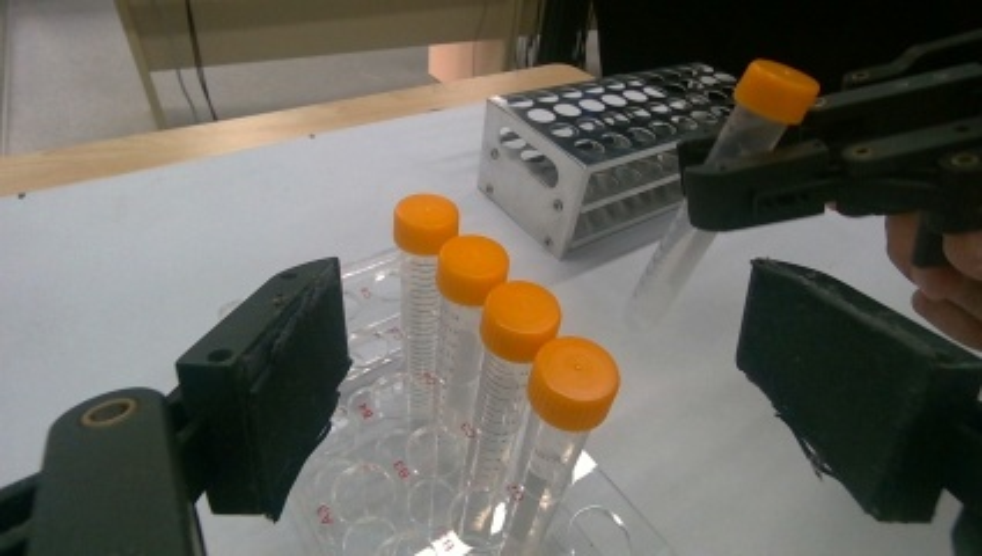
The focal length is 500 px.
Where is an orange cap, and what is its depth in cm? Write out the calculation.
Pixel: (575, 378)
Endpoints: (551, 424), (592, 344)
Apparent size = √((592 - 551)² + (424 - 344)²) = 90 px
Physical size ≈ 2.2 cm
Distance from the camera = focal length × physical size / apparent size = 500 × 2.2 / 90 = 12.2 cm
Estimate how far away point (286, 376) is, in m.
0.073
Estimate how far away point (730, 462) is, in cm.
24.1
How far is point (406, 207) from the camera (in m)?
0.160
